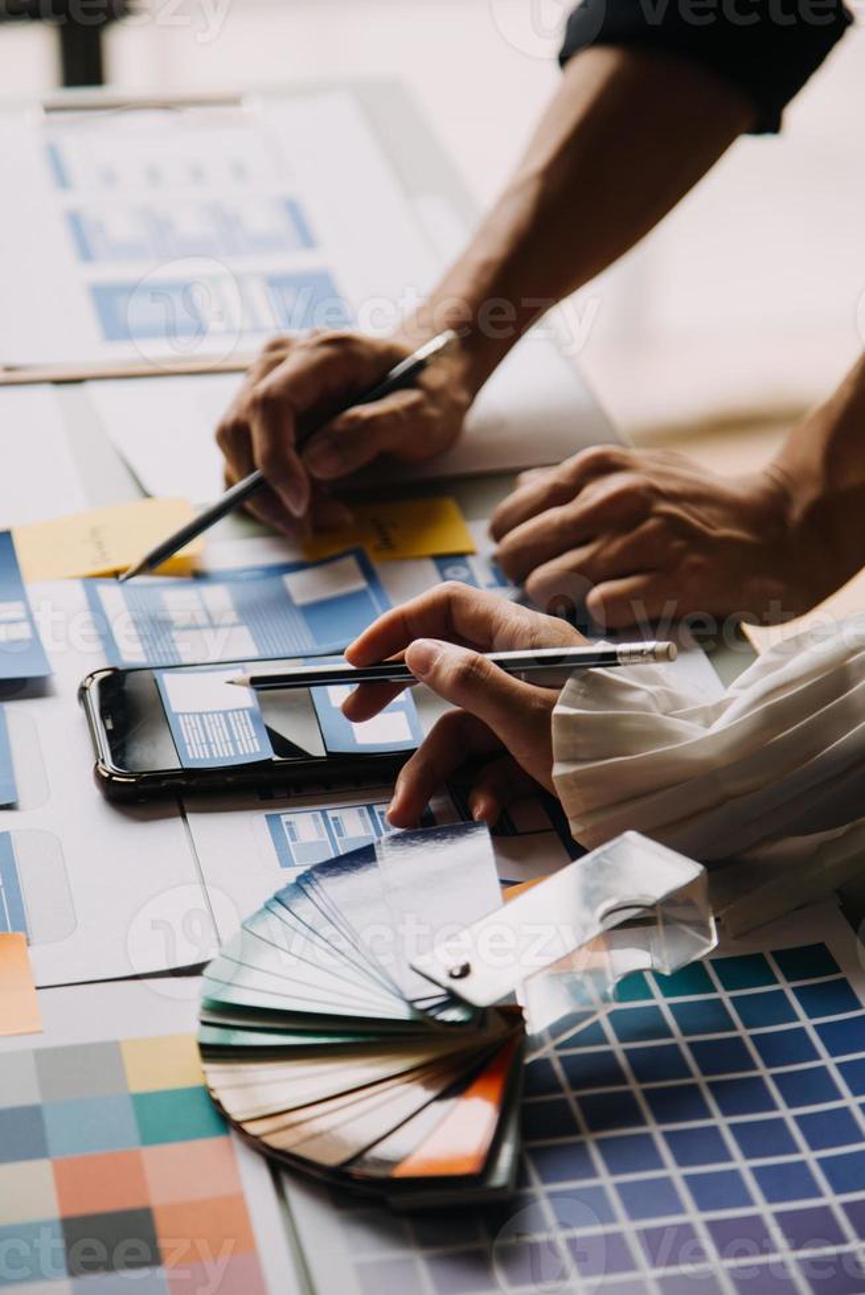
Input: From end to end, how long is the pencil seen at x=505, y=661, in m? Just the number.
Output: 0.172
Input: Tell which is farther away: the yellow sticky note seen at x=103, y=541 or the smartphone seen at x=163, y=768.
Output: yellow sticky note
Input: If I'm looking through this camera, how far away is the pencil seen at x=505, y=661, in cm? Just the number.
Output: 91.2
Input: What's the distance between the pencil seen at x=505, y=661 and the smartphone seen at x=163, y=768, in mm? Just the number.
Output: 137
